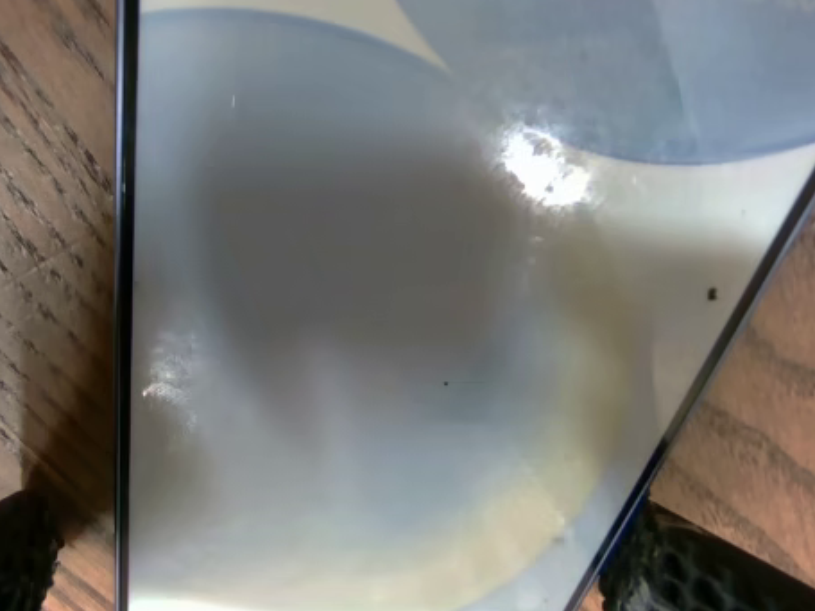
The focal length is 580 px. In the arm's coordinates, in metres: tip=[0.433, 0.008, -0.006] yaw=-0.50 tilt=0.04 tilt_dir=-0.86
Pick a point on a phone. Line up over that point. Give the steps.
Phone: pixel (468, 192)
Where the gripper would land: (330, 523)
Gap right in the image: about 0.017 m
Gap up in the image: about 0.055 m
Image right, in the arm's axes = (cos(yaw), sin(yaw)) = (cos(-0.50), sin(-0.50)) = (0.878, -0.479)
Image up, in the arm's axes = (-sin(yaw), cos(yaw)) = (0.479, 0.878)
Move = gap right * image right + gap up * image up = 0.017 * (0.878, -0.479) + 0.055 * (0.479, 0.878) = (0.041, 0.040) m
Target = tip + move = (0.433, 0.008) + (0.041, 0.040) = (0.474, 0.048) m
Length of the move = sqrt(0.041^2 + 0.040^2) = 0.057 m
Lined up already (within 0.02 m)? 0.057 >= 0.02, so no
